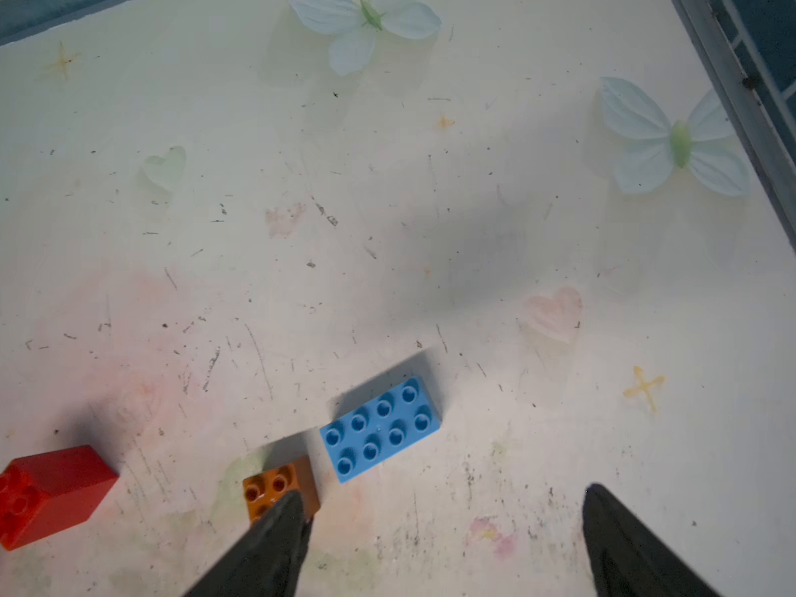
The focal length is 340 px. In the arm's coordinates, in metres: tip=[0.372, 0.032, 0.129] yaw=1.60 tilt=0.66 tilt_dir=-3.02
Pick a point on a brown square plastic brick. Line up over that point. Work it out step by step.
Brown square plastic brick: at (264, 488)
Spot straight below the gripper: (453, 434)
Error right in the image ≈ -0.108 m
Error up in the image ≈ -0.027 m
Image right, in the arm's axes = (cos(yaw), sin(yaw)) = (cos(1.60), sin(1.60)) = (-0.029, 1.000)
Image up, in the arm's axes = (-sin(yaw), cos(yaw)) = (-1.000, -0.029)
Move = error right · image right + error up · image up = -0.108 · (-0.029, 1.000) + (-0.027) · (-1.000, -0.029) = (0.030, -0.107) m
Target = tip + move = (0.372, 0.032) + (0.030, -0.107) = (0.402, -0.075) m
Length of the move = √(0.030² + (-0.107)²) = 0.111 m
Lined up before moving (within 0.02 m)? 0.111 ≥ 0.02, so no
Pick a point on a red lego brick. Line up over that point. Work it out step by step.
Red lego brick: at (49, 490)
Spot straight below the gripper: (453, 434)
Error right in the image ≈ -0.225 m
Error up in the image ≈ -0.026 m
Image right, in the arm's axes = (cos(yaw), sin(yaw)) = (cos(1.60), sin(1.60)) = (-0.029, 1.000)
Image up, in the arm's axes = (-sin(yaw), cos(yaw)) = (-1.000, -0.029)
Move = error right · image right + error up · image up = -0.225 · (-0.029, 1.000) + (-0.026) · (-1.000, -0.029) = (0.033, -0.224) m
Target = tip + move = (0.372, 0.032) + (0.033, -0.224) = (0.405, -0.192) m
Length of the move = √(0.033² + (-0.224)²) = 0.226 m
Lined up before moving (within 0.02 m)? 0.226 ≥ 0.02, so no
